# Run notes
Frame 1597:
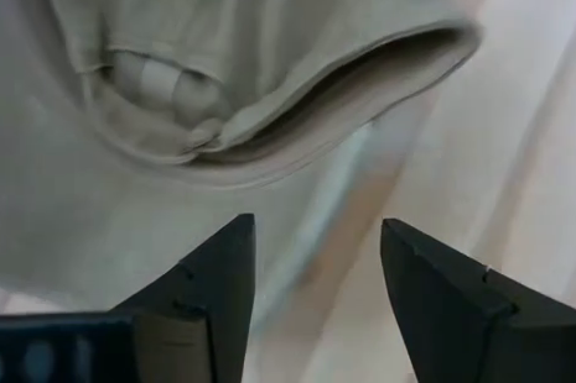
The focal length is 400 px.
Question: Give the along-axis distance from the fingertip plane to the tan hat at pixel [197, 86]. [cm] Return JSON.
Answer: {"estimate_cm": 7}

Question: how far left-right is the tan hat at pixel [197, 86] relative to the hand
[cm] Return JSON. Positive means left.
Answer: {"left_cm": 5}

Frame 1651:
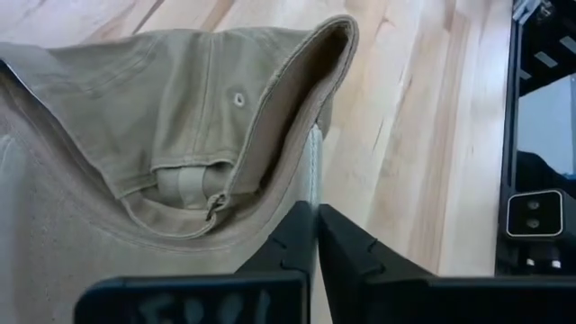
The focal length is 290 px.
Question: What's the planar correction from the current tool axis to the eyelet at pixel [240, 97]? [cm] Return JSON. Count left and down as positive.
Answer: {"left_cm": 4, "down_cm": -3}

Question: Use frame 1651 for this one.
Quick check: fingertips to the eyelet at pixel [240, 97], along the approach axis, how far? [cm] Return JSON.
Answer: {"estimate_cm": 10}

